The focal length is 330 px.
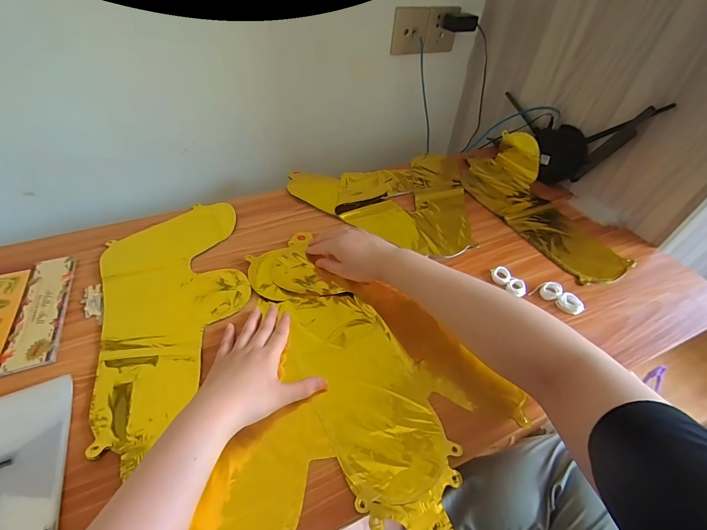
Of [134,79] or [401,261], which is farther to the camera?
[134,79]

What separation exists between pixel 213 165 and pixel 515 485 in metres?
1.181

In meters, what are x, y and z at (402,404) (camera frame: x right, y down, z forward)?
(0.057, 0.164, 0.384)

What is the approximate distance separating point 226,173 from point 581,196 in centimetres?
104.8

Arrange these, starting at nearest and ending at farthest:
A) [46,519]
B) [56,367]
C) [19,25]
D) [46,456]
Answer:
[46,519], [46,456], [56,367], [19,25]

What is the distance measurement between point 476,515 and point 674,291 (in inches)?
17.66

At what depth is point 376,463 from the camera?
0.338 m

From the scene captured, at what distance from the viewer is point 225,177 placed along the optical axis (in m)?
1.152

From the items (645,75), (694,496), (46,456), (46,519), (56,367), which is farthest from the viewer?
(645,75)

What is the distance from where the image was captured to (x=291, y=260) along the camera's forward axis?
53.2 centimetres

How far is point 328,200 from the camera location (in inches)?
24.86

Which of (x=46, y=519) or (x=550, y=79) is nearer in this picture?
(x=46, y=519)

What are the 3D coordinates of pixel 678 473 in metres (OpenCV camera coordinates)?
(0.205, 0.131, 0.209)

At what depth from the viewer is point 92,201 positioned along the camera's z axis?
0.951 m

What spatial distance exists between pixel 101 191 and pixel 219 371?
0.921 meters

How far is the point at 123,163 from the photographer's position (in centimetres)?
98.9

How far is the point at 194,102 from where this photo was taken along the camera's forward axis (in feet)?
3.463

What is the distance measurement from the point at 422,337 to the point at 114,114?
1083 mm

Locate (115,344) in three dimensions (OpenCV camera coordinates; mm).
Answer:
(-306, 102, 413)

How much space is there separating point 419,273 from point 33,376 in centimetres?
47.8

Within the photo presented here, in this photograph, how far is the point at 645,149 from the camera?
0.559 m

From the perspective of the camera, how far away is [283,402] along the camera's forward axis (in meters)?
0.352

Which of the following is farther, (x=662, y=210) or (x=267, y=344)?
(x=662, y=210)
